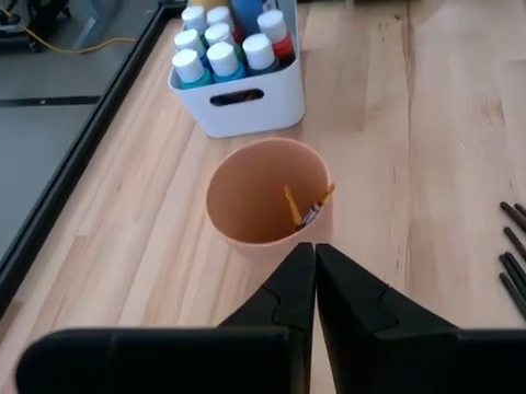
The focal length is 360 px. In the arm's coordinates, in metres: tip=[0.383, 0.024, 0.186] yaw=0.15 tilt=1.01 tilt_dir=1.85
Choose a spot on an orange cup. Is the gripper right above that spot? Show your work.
Orange cup: pixel (267, 203)
Where the gripper would land: (351, 380)
Offset right in the image ≈ -0.041 m
Offset up in the image ≈ 0.098 m
Image right, in the arm's axes = (cos(yaw), sin(yaw)) = (cos(0.15), sin(0.15)) = (0.989, 0.149)
Image up, in the arm's axes = (-sin(yaw), cos(yaw)) = (-0.149, 0.989)
Move = offset right × image right + offset up × image up = -0.041 × (0.989, 0.149) + 0.098 × (-0.149, 0.989) = (-0.055, 0.091) m
New position = tip + move = (0.383, 0.024) + (-0.055, 0.091) = (0.328, 0.115) m
Distance to move = √((-0.055)² + 0.091²) = 0.106 m
Lined up (within 0.02 m)? 0.106 ≥ 0.02, so no
